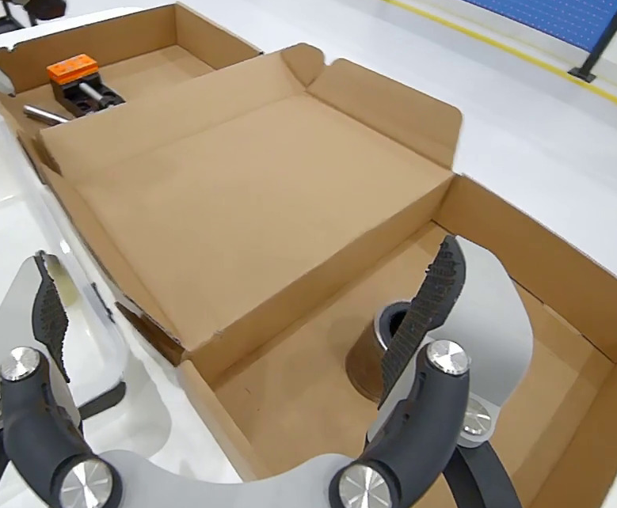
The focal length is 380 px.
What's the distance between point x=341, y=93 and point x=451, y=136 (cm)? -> My estimate is 13.6 cm.
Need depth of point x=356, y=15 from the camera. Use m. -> It's about 2.496 m away.
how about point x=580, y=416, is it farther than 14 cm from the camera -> Yes
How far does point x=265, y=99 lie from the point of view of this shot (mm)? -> Point x=265, y=99 sits about 445 mm away.
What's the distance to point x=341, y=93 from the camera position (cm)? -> Close to 44.4 cm.
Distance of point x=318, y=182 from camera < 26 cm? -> No
